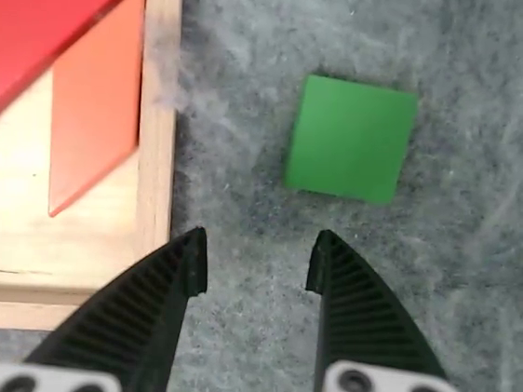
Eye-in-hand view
For a two-finger grasp, how wide is the green square, in millimetres?

around 38 mm

What's the depth to the orange parallelogram, in millimetres?

around 139 mm

Depth of the green square from the viewer, in millimetres?

around 139 mm

